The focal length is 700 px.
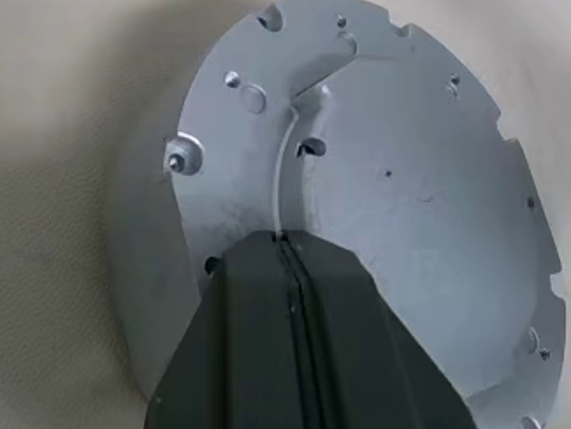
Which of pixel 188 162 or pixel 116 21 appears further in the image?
pixel 116 21

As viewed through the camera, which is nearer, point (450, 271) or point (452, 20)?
point (450, 271)

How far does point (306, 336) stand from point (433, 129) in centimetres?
7.3

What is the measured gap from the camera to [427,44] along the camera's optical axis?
0.467ft

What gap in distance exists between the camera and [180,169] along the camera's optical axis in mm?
101

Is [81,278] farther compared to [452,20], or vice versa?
[452,20]

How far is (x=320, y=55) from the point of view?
0.123 m

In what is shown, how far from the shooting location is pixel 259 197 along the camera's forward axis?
107 mm

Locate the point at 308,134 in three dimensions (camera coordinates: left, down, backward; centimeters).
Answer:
(-0.4, -1.3, -11.3)

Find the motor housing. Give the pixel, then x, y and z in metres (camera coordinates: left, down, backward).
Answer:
(396, 213), at (-0.019, 0.000, -0.121)

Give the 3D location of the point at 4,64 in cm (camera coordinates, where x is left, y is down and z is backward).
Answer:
(4.8, -2.6, -11.6)

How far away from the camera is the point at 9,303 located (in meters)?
0.107

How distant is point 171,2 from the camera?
143 mm

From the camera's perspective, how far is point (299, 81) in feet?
0.389

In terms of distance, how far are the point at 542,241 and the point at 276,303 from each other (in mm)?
90

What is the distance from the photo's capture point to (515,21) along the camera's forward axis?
222 millimetres

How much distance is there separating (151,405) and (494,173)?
9.7cm
